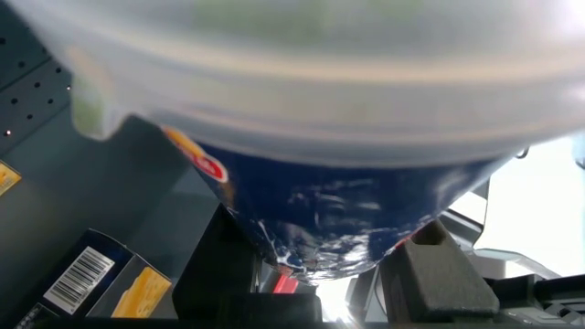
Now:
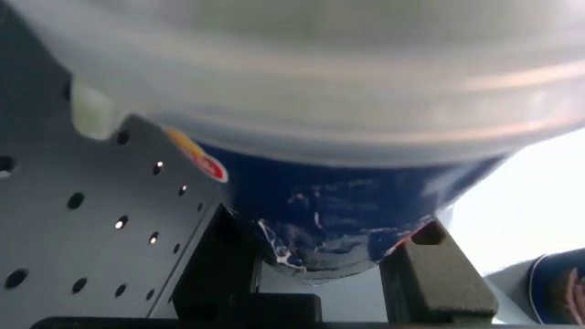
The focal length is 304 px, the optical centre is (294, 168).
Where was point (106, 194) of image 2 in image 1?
out of view
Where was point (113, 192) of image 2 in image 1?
out of view
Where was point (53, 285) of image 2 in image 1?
out of view
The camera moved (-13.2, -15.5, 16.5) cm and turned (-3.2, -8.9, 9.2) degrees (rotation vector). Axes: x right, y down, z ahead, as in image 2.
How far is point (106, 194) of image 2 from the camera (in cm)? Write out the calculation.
In image 1: out of view, so can't triangulate
Depth by eye ≈ 10.5 cm
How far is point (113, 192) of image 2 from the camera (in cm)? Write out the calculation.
In image 1: out of view, so can't triangulate
Depth by eye ≈ 10.8 cm
